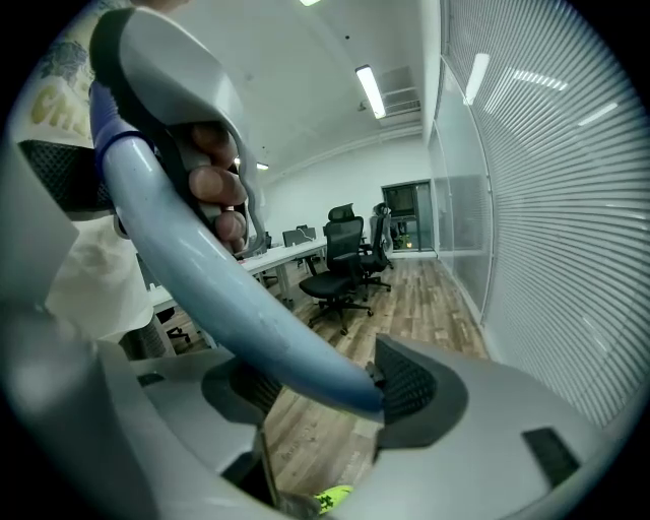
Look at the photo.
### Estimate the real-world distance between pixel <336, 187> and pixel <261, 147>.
233.9cm

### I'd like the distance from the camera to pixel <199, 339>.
141.6cm

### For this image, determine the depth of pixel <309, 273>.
356.3cm

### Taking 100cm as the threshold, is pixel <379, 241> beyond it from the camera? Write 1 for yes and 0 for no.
1

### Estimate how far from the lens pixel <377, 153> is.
318.9cm

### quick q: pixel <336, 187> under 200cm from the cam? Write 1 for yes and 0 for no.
0

